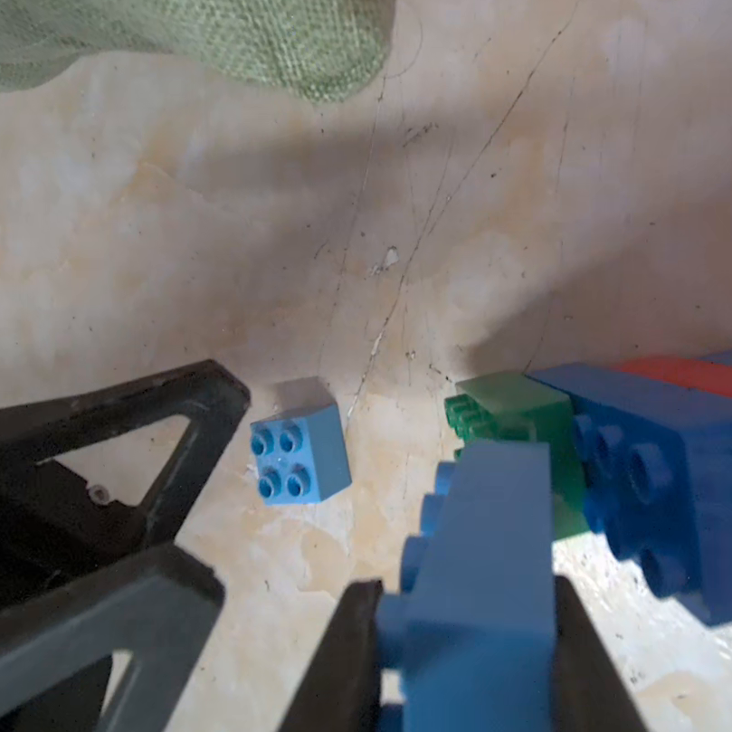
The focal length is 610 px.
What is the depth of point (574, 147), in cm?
19.7
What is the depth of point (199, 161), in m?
0.28
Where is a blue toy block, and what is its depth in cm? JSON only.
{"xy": [689, 490], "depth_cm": 11.1}
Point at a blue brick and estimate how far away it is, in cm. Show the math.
Location: (481, 689)
Edges: (379, 637), (555, 637)
Size in pixels = 555 - 379 = 176 px
Actual size ≈ 2.2 cm
Distance from the camera = focal length · actual size / size in pixels = 610 · 2.2 / 176 = 7.6 cm
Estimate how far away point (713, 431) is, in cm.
11.2
